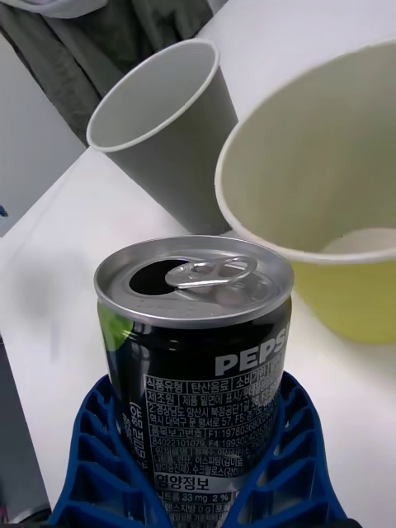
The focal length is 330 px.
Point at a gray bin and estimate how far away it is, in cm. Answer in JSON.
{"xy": [165, 124], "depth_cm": 34.1}
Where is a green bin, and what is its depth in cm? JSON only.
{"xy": [331, 199], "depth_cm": 37.1}
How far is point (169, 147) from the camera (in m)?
0.366
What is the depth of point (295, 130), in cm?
30.7
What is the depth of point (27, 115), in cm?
108.0
